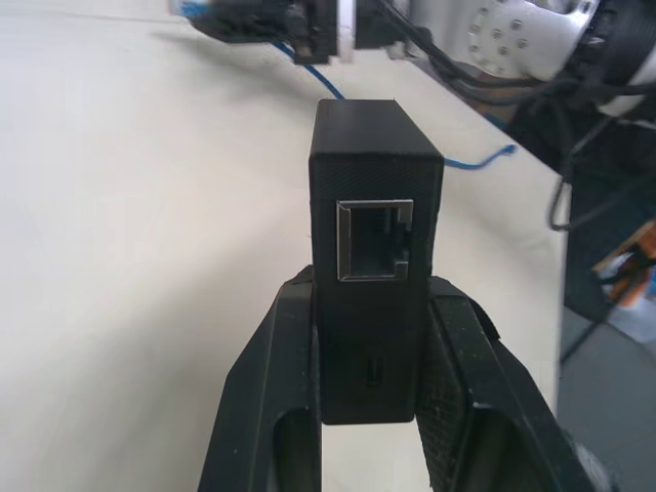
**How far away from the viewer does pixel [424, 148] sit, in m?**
approximately 0.07 meters

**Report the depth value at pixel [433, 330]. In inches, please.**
approximately 3 inches

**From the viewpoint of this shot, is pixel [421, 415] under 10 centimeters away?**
yes

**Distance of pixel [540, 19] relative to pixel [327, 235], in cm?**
approximately 27 centimeters

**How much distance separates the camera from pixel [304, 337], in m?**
approximately 0.07 meters

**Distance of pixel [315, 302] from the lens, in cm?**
approximately 8 centimeters

